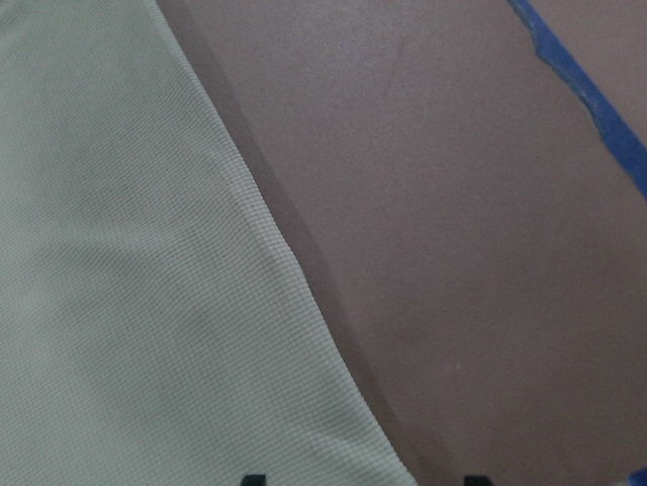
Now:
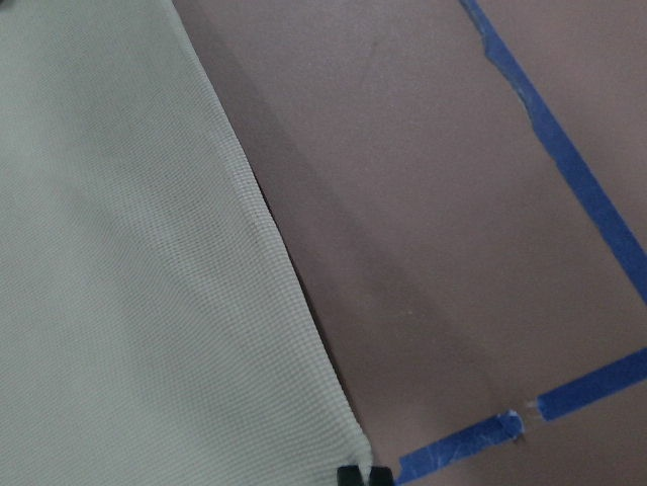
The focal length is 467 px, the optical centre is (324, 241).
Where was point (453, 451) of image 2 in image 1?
out of view
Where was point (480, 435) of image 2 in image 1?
out of view
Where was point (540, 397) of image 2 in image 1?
[632, 477]
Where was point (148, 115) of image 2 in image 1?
[135, 133]
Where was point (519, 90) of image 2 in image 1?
[580, 94]
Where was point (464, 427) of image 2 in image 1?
out of view
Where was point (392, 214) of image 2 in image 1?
[431, 245]
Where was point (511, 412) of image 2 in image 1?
out of view
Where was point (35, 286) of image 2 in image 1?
[1, 335]
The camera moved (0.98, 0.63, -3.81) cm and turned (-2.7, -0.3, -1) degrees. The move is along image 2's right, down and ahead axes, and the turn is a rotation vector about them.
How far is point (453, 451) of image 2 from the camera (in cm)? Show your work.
Same point in image 1: out of view, so can't triangulate
Estimated depth: about 18.9 cm
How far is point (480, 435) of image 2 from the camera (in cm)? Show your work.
Same point in image 1: out of view, so can't triangulate
Estimated depth: about 18.8 cm
